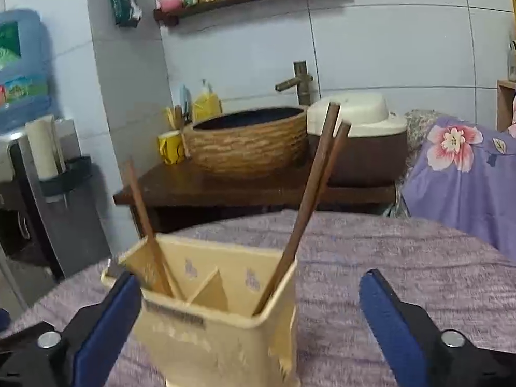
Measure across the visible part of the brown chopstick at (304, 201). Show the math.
Real size ≈ 13.7 cm
Edges: (271, 295), (339, 107)
Size in the image = sqrt((339 - 271)^2 + (295 - 107)^2) = 200 px
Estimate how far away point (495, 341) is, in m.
0.235
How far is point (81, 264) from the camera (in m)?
0.956
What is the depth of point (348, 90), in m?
1.047
